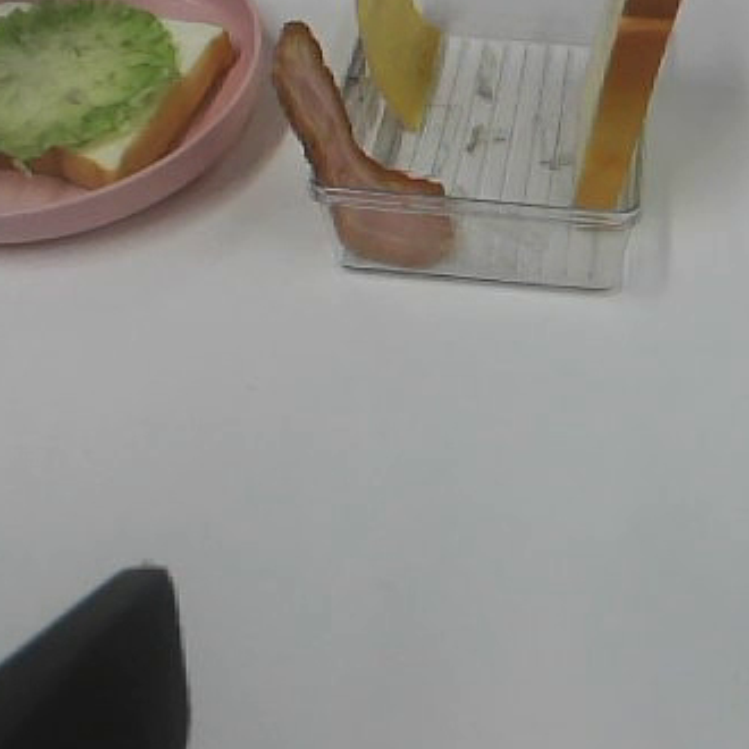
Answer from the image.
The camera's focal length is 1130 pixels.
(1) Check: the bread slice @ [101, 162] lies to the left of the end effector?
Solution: Yes.
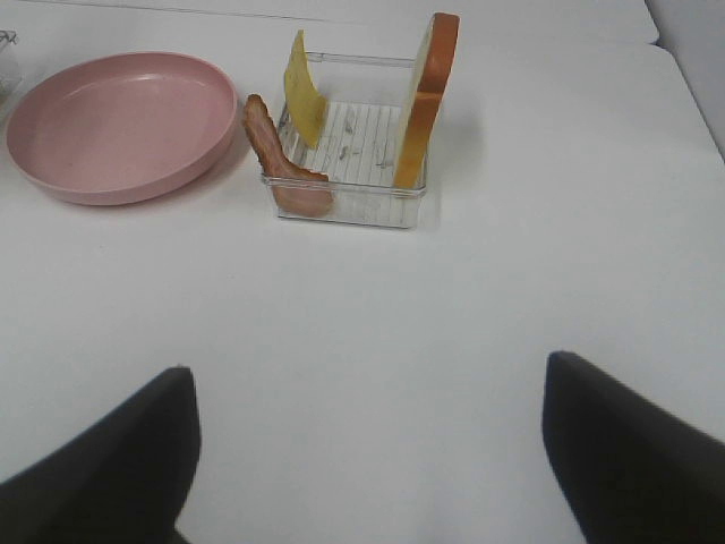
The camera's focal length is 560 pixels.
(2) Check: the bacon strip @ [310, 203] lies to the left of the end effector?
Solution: Yes.
